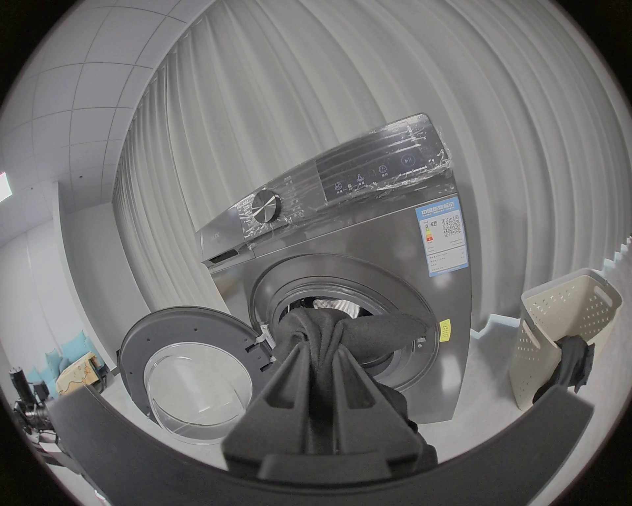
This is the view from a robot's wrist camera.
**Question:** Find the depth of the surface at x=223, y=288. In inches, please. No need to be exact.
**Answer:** 17 in

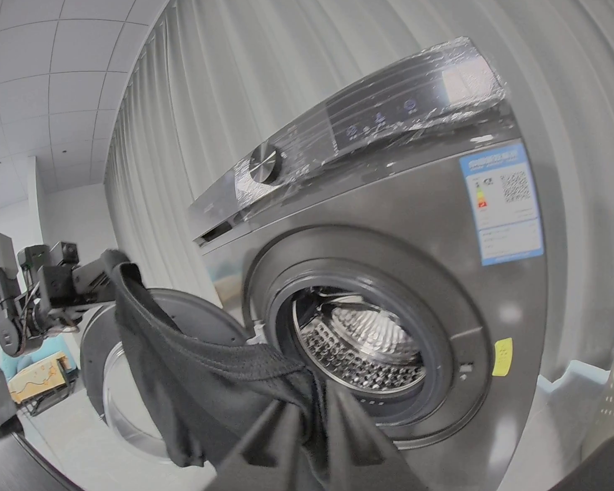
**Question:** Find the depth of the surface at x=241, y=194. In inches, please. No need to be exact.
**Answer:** 14 in

